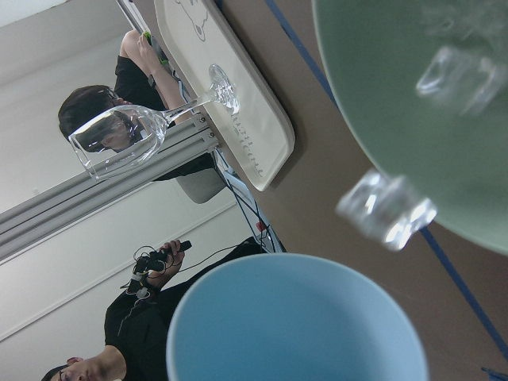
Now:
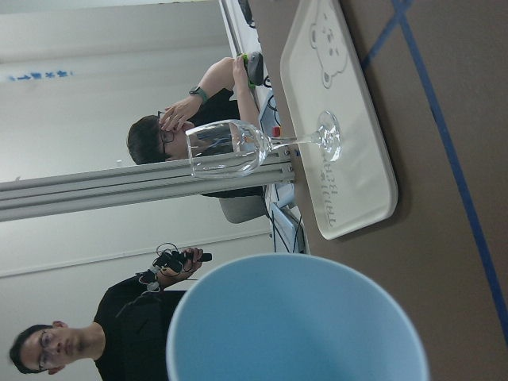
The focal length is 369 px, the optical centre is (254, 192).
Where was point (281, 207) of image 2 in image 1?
[233, 173]
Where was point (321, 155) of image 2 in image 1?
[226, 110]
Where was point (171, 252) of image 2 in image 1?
[148, 255]
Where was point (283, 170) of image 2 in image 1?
[204, 138]
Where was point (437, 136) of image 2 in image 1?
[297, 53]
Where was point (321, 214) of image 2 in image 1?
[250, 169]
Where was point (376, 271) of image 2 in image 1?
[307, 206]
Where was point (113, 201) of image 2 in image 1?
[42, 227]
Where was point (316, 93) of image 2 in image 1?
[198, 49]
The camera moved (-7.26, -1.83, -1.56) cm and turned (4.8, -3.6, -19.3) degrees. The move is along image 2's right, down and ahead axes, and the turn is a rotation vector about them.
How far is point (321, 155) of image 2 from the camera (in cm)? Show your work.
Same point in image 1: (226, 110)
Lens distortion: small
With the camera's turn undone = (226, 110) rotated by (-4.8, 3.6, 19.3) degrees = (272, 141)
Disparity in x = 272 - 321 = -49 px
Pixels from centre = 272 - 254 = 18 px
Depth = (focal length · move right - pixels from centre · move ahead) / disparity = (369 · (-7.26) - 18 · (-1.56)) / (-49) = (-2678.94 - (-28.08)) / (-49) = -2650.86 / (-49) = 54.1 cm
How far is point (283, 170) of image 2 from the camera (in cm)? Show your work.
Same point in image 1: (204, 138)
Lens distortion: small
With the camera's turn undone = (204, 138) rotated by (-4.8, 3.6, 19.3) degrees = (243, 159)
Disparity in x = 243 - 283 = -40 px
Pixels from centre = 243 - 254 = -11 px
Depth = (focal length · move right - pixels from centre · move ahead) / disparity = (369 · (-7.26) - (-11) · (-1.56)) / (-40) = (-2678.94 - 17.16) / (-40) = -2696.1 / (-40) = 67.4 cm
